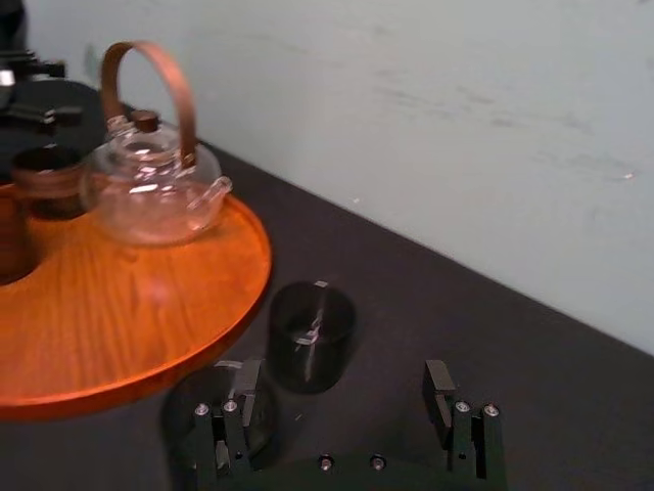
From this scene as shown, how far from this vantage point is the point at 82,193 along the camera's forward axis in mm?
397

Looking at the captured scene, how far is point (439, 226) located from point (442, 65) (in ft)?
0.58

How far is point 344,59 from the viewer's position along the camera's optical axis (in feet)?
1.55

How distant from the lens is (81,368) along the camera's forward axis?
288 mm

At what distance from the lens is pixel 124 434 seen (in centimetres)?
26.0

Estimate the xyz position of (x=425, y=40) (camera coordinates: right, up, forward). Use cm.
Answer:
(9.9, 21.8, 41.2)

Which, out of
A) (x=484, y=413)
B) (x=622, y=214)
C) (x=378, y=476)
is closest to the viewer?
(x=378, y=476)

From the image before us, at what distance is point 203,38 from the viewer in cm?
59.1

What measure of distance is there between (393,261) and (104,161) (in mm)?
318

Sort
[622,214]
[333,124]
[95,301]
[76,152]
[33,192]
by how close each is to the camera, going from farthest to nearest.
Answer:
1. [333,124]
2. [76,152]
3. [33,192]
4. [622,214]
5. [95,301]

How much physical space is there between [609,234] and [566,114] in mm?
123

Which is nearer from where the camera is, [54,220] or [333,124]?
[54,220]

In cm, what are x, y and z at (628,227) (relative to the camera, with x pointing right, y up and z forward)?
(27.9, 2.2, 37.1)

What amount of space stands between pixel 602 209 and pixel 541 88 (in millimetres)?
128

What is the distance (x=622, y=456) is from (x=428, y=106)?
14.10 inches

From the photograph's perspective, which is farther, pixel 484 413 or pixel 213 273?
pixel 213 273

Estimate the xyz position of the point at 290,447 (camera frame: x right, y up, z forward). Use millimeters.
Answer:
(-26, -131, 269)

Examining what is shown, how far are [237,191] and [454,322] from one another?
1.068 ft

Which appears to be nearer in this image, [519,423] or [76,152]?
[519,423]

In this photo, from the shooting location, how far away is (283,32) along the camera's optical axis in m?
0.51

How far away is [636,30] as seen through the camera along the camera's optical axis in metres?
0.32

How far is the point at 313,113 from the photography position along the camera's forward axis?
0.53 metres

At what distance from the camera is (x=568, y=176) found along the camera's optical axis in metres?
0.38
